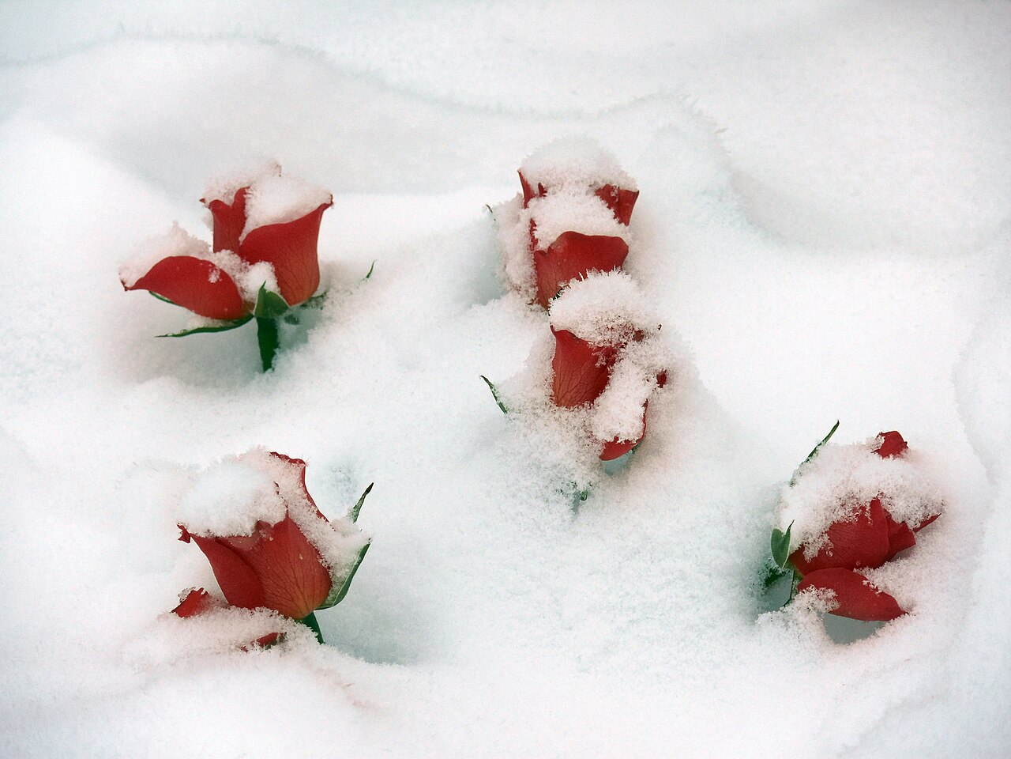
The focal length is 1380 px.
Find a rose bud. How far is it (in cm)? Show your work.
Position in the image: (241, 249)
Edges: (127, 289), (332, 205)
Apparent span = sqrt((332 - 127)**2 + (289 - 205)**2) = 222 px
Actual span ~ 6.8 cm
Distance = focal length * actual span / apparent span = 1380 * 6.8 / 222 = 42.3 cm
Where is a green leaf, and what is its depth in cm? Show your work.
Position in the image: (212, 328)
Edges: (158, 336), (252, 317)
Apparent span = sqrt((252 - 158)**2 + (336 - 317)**2) = 96 px
Actual span ~ 3.0 cm
Distance = focal length * actual span / apparent span = 1380 * 3.0 / 96 = 43.1 cm
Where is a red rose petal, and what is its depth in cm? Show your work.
Position in the image: (193, 286)
Edges: (125, 282), (242, 303)
Apparent span = sqrt((242 - 125)**2 + (303 - 282)**2) = 119 px
Actual span ~ 3.6 cm
Distance = focal length * actual span / apparent span = 1380 * 3.6 / 119 = 41.7 cm
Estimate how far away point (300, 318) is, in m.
0.455
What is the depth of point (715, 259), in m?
0.457
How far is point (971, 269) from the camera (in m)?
0.442
